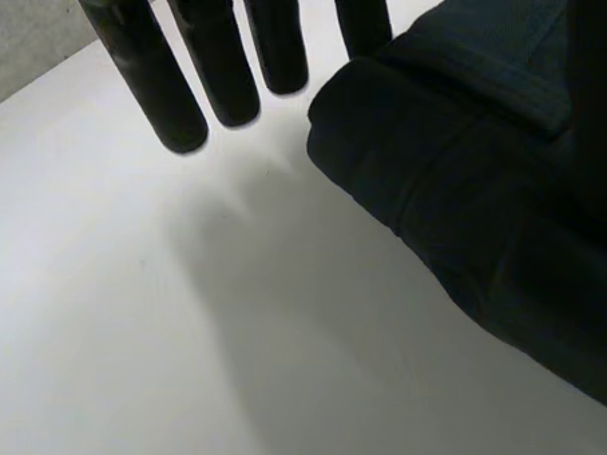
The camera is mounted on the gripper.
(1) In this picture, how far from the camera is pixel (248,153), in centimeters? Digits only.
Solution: 22.5
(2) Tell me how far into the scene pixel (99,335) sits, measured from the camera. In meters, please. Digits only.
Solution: 0.192
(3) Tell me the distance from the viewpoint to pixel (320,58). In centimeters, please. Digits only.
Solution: 25.7
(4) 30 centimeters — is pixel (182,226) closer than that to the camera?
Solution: Yes
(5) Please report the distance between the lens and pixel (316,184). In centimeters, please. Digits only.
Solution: 19.3
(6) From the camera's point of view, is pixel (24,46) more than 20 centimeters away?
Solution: Yes
